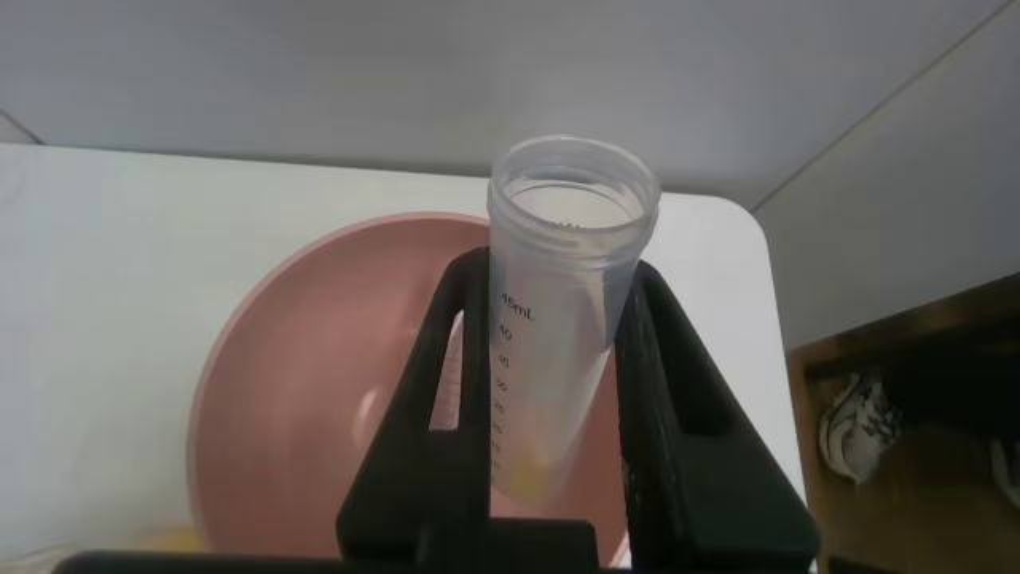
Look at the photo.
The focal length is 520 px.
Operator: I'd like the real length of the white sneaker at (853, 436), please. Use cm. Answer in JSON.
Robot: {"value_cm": 17.2}
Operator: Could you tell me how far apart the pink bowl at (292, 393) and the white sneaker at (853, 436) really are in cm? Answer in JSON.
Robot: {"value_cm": 107.8}
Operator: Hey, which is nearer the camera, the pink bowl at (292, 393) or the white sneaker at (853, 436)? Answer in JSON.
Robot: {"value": "pink bowl"}
